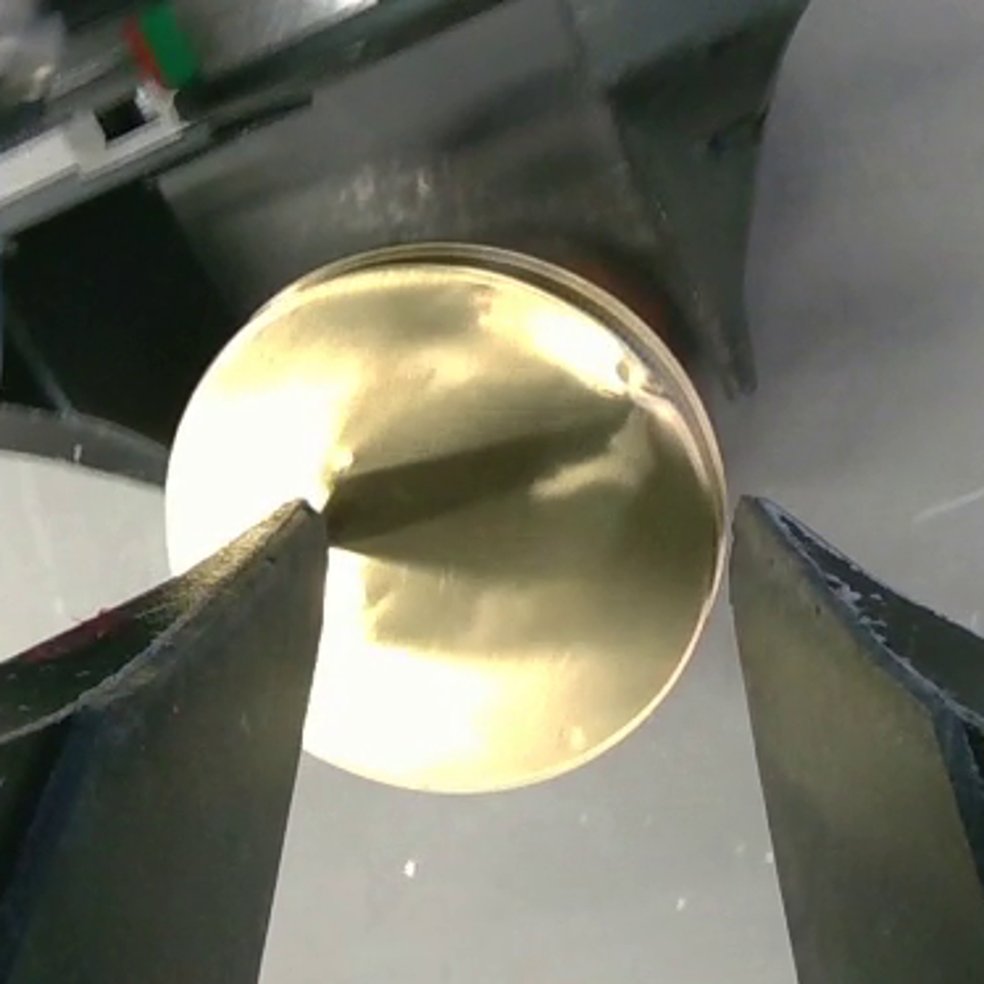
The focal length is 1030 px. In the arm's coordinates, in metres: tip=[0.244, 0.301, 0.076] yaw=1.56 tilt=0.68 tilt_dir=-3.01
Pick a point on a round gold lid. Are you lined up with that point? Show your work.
Round gold lid: at (506, 453)
Where the gripper would land, going straight down: (529, 517)
Gap right in the picture ≈ -0.002 m
Gap up in the picture ≈ 0.010 m
Picture right, in the arm's axes = (cos(yaw), sin(yaw)) = (cos(1.56), sin(1.56)) = (0.011, 1.000)
Picture up, in the arm's axes = (-sin(yaw), cos(yaw)) = (-1.000, 0.011)
Move = gap right × picture right + gap up × picture up = -0.002 × (0.011, 1.000) + 0.010 × (-1.000, 0.011) = (-0.010, -0.002) m
Target = tip + move = (0.244, 0.301) + (-0.010, -0.002) = (0.234, 0.299) m
Distance to move = √((-0.010)² + (-0.002)²) = 0.010 m
Lined up (within 0.02 m)? 0.010 < 0.02, so yes
